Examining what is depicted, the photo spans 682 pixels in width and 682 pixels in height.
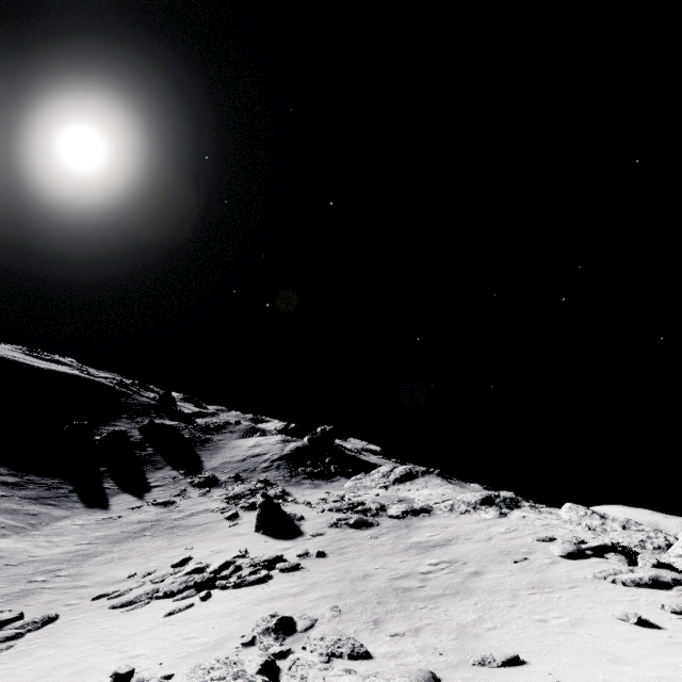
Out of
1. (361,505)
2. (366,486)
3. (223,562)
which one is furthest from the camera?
(366,486)

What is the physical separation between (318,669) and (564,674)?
4.88m

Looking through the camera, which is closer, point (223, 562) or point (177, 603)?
point (177, 603)

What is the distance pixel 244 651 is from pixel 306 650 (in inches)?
66.6

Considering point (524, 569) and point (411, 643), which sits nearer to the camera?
point (411, 643)

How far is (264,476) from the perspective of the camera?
35938 millimetres

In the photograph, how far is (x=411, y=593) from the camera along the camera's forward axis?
11648 millimetres

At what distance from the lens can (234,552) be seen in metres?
19.0

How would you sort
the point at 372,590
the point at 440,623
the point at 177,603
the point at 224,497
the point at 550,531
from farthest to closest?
the point at 224,497
the point at 550,531
the point at 177,603
the point at 372,590
the point at 440,623

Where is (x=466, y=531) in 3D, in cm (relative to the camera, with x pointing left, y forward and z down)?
(-701, 1909, 1065)

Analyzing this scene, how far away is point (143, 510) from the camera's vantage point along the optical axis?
28.2m

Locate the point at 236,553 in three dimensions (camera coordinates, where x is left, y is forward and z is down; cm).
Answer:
(580, 1883, 1174)

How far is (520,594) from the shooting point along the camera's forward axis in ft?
36.3

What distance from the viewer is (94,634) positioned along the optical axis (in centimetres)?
1127

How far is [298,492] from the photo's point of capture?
105ft

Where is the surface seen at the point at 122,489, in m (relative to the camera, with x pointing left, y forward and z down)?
(20.95, 32.62, 14.22)

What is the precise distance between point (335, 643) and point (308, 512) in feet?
60.5

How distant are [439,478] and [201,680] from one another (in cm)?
2982

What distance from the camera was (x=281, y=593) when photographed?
12.5 meters

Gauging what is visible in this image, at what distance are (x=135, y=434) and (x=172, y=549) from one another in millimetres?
31748

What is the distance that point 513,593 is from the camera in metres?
11.2

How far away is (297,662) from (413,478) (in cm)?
2846

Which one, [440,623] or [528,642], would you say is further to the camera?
[440,623]
